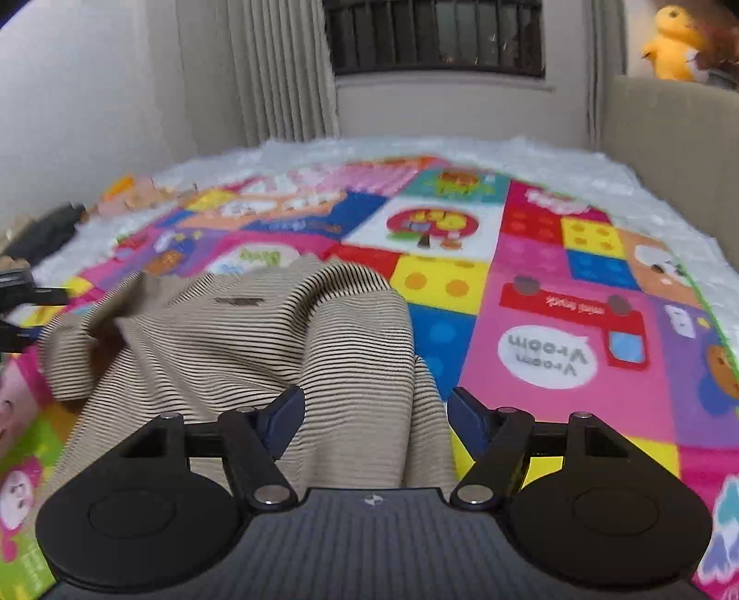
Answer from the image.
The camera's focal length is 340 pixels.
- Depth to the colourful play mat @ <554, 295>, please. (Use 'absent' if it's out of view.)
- roughly 30.8cm
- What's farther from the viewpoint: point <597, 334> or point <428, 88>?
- point <428, 88>
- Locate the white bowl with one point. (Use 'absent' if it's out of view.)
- absent
